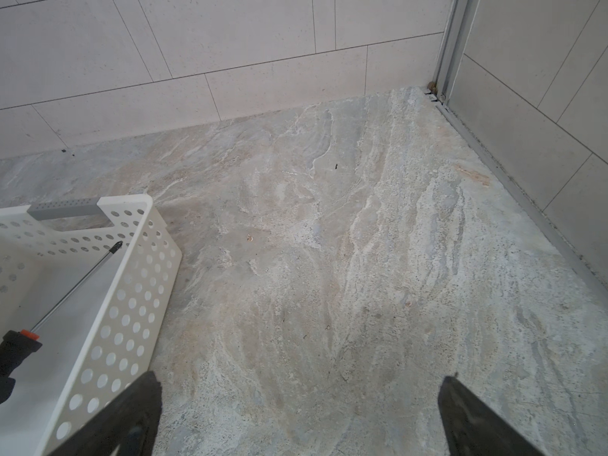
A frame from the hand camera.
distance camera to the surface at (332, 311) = 257mm
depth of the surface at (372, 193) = 346mm
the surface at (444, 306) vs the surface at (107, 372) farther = the surface at (444, 306)
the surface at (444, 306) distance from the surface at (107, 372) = 299mm
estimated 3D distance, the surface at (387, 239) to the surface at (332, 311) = 105mm
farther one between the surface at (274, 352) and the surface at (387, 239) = the surface at (387, 239)
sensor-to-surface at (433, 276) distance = 263mm
